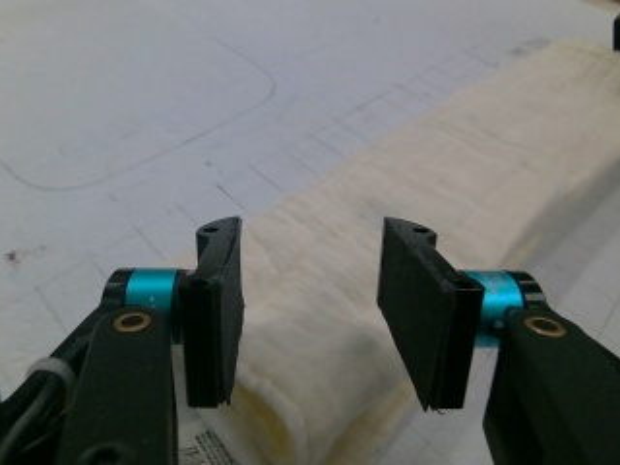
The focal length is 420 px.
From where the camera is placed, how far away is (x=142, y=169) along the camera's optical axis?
0.179m

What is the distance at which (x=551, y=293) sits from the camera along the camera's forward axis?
0.172 meters

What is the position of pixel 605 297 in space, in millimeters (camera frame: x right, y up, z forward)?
(115, -25, 175)

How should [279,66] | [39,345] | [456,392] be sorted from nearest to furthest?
[456,392]
[39,345]
[279,66]

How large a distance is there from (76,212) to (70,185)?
0.016 metres

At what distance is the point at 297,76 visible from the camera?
0.249m

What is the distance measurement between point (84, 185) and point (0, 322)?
6.5cm

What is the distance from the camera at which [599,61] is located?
26.7 centimetres

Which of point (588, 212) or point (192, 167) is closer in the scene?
point (192, 167)

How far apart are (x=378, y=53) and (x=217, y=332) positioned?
0.262 meters

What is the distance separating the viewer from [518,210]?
14.7 cm

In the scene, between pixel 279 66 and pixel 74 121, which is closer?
pixel 74 121

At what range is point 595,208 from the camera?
8.30 inches

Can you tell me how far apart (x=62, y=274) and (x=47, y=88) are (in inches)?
4.79

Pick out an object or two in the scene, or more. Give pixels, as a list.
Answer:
- cloth (442, 165)

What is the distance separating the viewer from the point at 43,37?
23.6 cm

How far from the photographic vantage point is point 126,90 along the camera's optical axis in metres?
0.215

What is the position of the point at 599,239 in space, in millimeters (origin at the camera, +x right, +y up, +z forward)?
(127, -3, 197)
